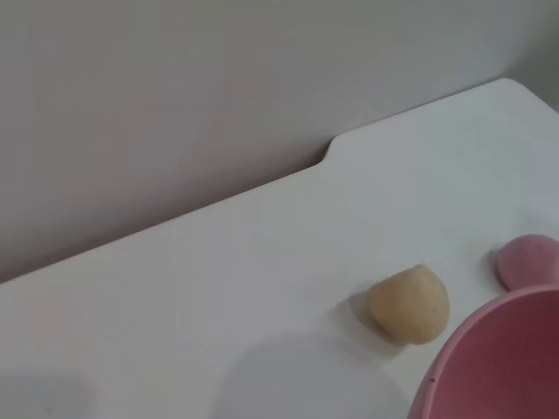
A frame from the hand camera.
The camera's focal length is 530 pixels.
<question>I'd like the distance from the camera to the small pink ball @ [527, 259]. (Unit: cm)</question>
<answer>45.6 cm</answer>
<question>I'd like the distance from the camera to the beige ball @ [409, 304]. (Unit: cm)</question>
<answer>36.5 cm</answer>
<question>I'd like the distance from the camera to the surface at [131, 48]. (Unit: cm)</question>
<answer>29.3 cm</answer>
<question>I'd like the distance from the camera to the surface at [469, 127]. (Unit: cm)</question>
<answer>63.9 cm</answer>
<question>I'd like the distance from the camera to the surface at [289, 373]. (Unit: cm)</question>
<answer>35.4 cm</answer>
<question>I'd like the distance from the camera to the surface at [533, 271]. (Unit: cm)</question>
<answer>45.1 cm</answer>
